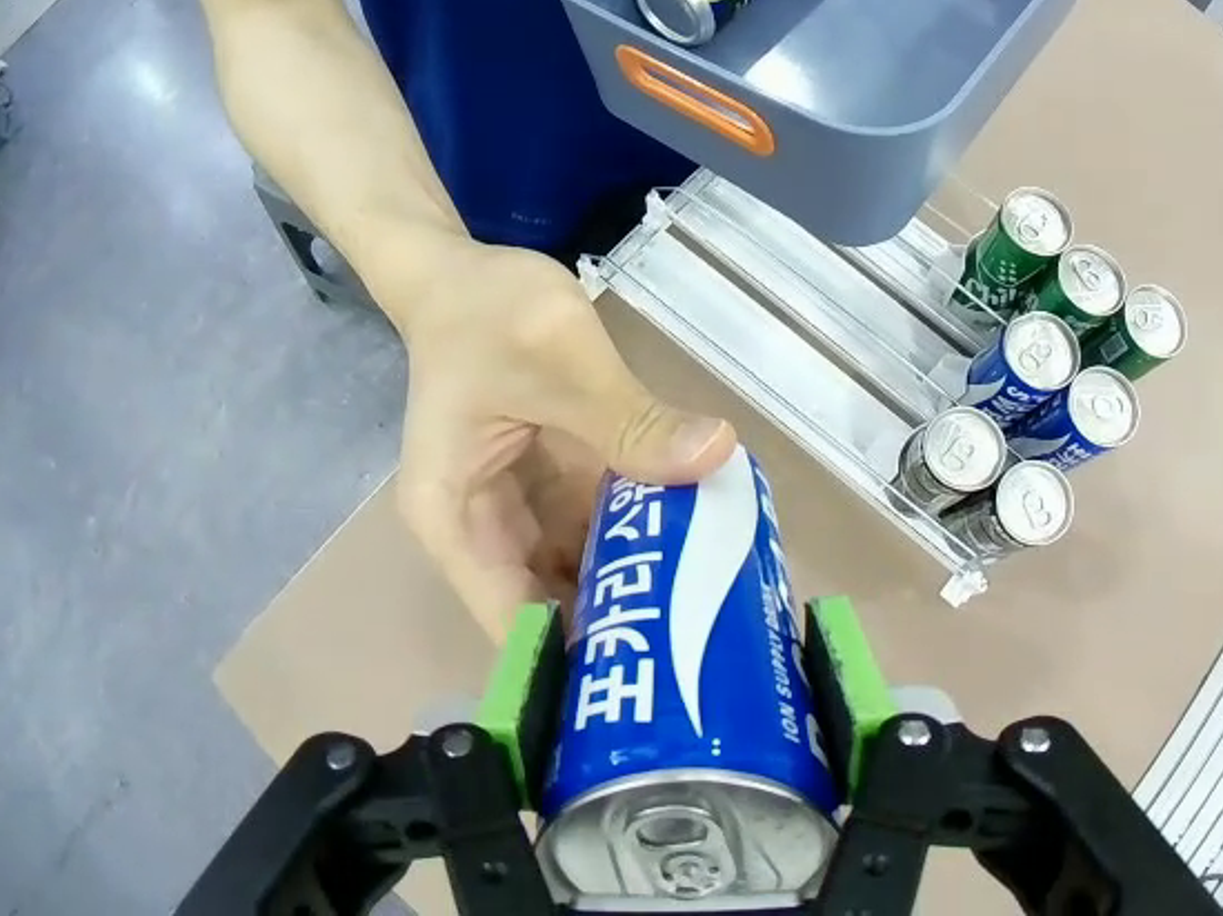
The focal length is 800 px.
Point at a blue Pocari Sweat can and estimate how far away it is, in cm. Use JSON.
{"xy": [692, 792], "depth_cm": 9.8}
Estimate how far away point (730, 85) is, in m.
0.293
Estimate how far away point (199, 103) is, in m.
1.749
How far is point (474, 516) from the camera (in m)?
0.229
